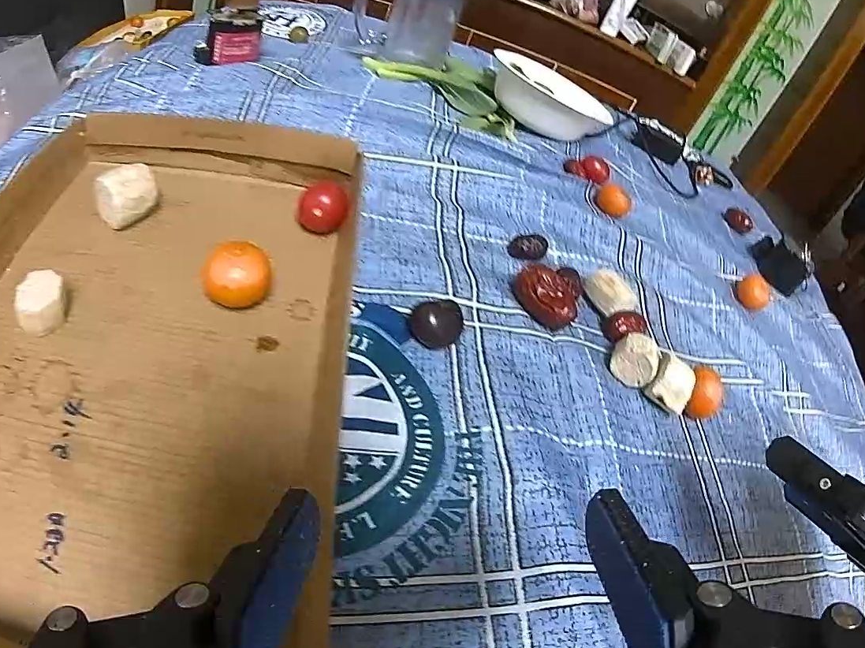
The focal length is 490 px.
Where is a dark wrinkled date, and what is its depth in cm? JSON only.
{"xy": [541, 291], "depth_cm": 28.1}
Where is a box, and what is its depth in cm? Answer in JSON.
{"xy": [94, 462], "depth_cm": 15.0}
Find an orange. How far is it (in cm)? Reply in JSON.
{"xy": [234, 273], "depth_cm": 20.3}
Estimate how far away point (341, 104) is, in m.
0.366
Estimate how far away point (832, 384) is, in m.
0.407
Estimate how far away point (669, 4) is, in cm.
85.6
